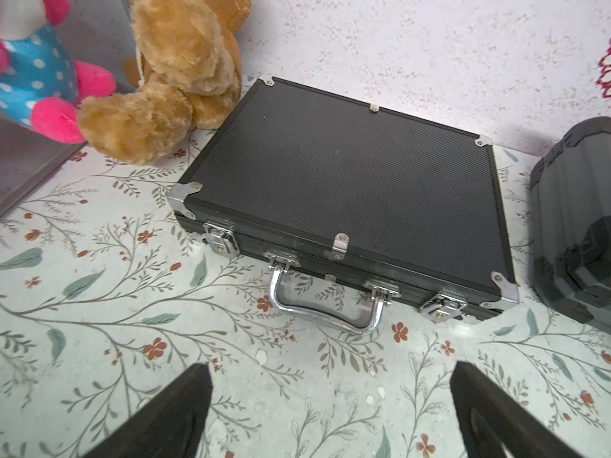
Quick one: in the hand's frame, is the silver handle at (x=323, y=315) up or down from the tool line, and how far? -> Down: 7.7 centimetres
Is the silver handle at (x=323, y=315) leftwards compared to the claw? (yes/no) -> Yes
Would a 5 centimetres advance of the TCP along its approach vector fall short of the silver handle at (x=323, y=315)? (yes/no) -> Yes
